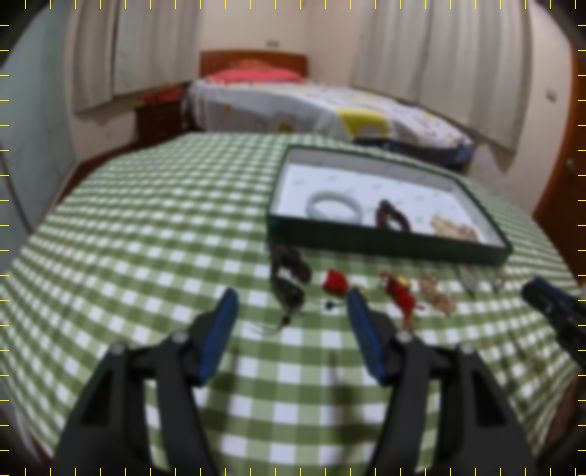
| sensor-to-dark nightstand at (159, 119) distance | 156.0 centimetres |
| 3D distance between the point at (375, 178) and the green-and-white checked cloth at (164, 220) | 32.8 centimetres |
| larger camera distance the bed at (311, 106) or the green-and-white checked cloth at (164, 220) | The bed |
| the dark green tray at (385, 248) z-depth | 21.2 centimetres |
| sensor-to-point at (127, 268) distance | 17.7 centimetres |
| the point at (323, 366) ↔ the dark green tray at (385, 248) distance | 13.0 centimetres |
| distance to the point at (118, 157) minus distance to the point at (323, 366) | 25.5 centimetres |
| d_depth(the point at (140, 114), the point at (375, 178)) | 105.5 centimetres |
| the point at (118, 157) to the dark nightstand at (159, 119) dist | 165.4 centimetres |
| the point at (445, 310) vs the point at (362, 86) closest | The point at (445, 310) |
